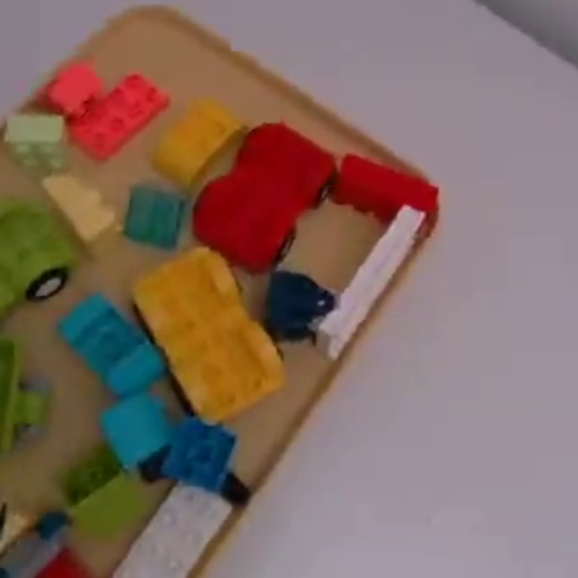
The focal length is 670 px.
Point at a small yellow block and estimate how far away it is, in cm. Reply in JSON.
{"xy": [194, 140], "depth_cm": 42.7}
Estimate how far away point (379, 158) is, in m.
0.458
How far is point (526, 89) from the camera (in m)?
0.504
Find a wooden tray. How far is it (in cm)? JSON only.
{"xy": [327, 245], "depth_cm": 43.2}
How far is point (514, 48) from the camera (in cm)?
51.7
